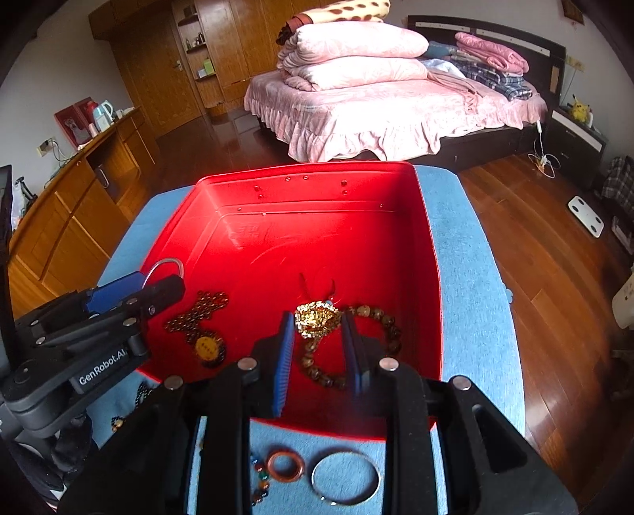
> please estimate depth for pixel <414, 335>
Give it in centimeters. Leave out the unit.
18
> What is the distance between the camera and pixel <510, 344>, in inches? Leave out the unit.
6
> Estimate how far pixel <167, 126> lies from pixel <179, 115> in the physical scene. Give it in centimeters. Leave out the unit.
27
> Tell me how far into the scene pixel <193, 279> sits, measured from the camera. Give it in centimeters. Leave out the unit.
26
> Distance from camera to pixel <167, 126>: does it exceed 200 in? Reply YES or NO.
NO
